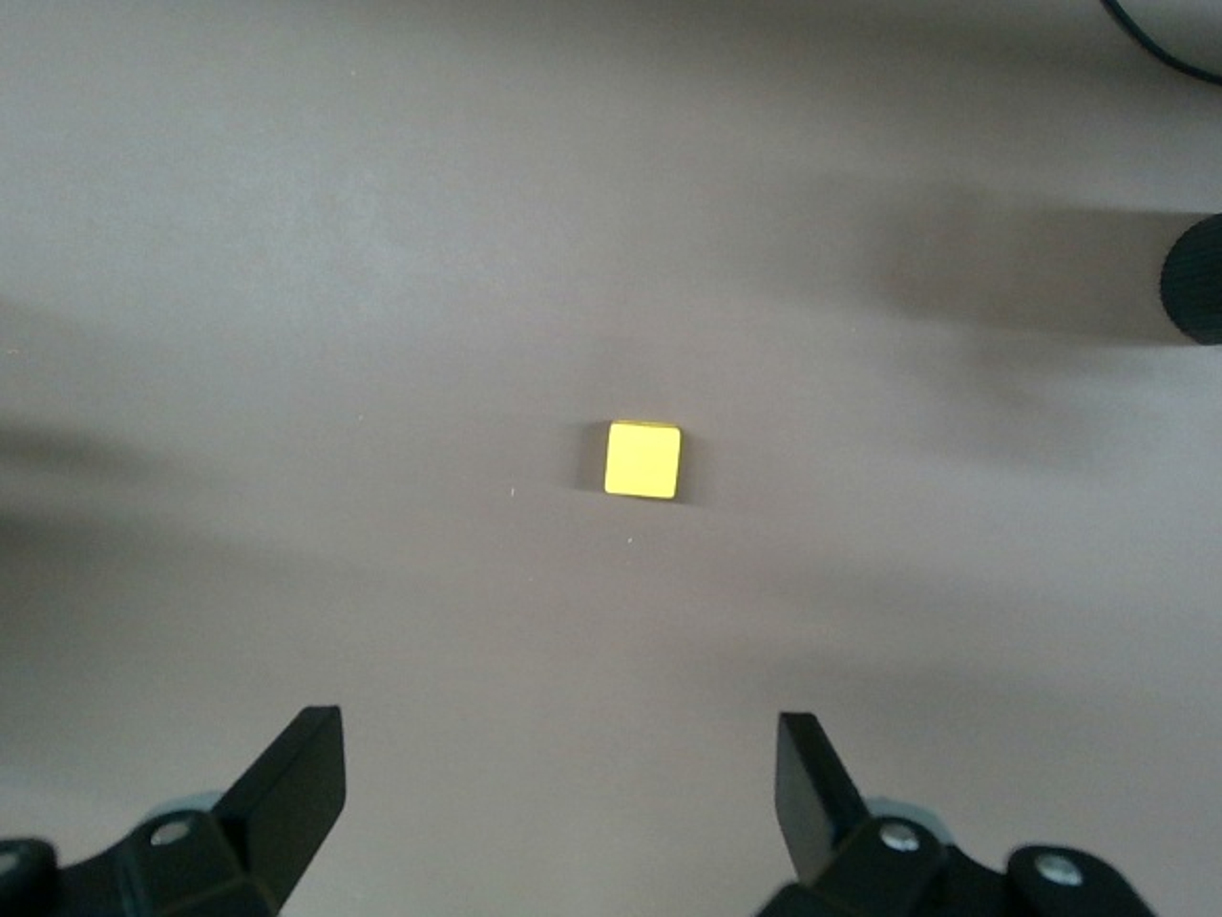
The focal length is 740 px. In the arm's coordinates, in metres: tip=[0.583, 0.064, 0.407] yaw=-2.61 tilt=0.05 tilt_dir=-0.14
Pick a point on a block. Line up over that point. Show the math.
Block: pixel (642, 449)
Spot straight below the gripper: (617, 493)
Gap right in the picture ~ 0.020 m
Gap up in the picture ~ 0.037 m
Picture right, in the arm's axes = (cos(yaw), sin(yaw)) = (cos(-2.61), sin(-2.61)) = (-0.862, -0.507)
Picture up, in the arm's axes = (-sin(yaw), cos(yaw)) = (0.507, -0.862)
Move = gap right * picture right + gap up * picture up = 0.020 * (-0.862, -0.507) + 0.037 * (0.507, -0.862) = (0.002, -0.042) m
New position = tip + move = (0.583, 0.064) + (0.002, -0.042) = (0.585, 0.022) m
Distance to move = sqrt(0.002**2 + (-0.042)**2) = 0.042 m
Lined up before the move (within 0.02 m)? 0.042 >= 0.02, so no
